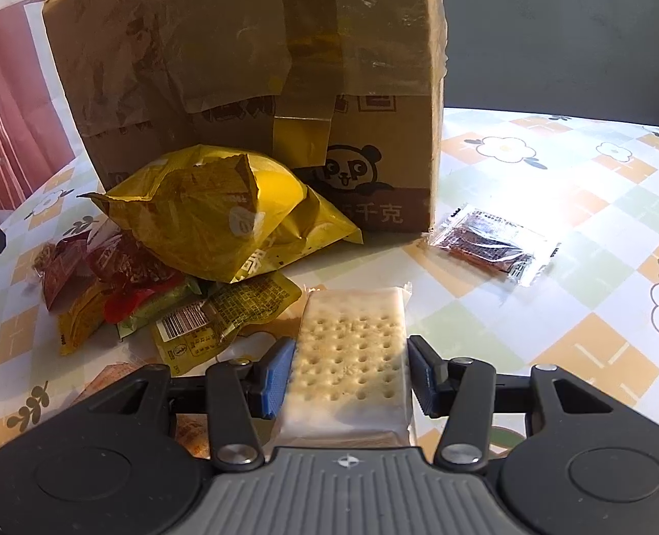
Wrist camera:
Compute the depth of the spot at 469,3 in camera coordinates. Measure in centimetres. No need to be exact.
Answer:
Approx. 104 cm.
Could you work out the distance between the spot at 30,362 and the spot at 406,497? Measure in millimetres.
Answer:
Approx. 286 mm.
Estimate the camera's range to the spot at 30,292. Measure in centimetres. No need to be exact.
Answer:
Approx. 27 cm.
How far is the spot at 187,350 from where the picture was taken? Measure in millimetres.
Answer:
Approx. 194 mm.
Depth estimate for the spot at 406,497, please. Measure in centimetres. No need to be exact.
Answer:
Approx. 5 cm.
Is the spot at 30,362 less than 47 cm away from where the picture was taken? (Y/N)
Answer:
Y.
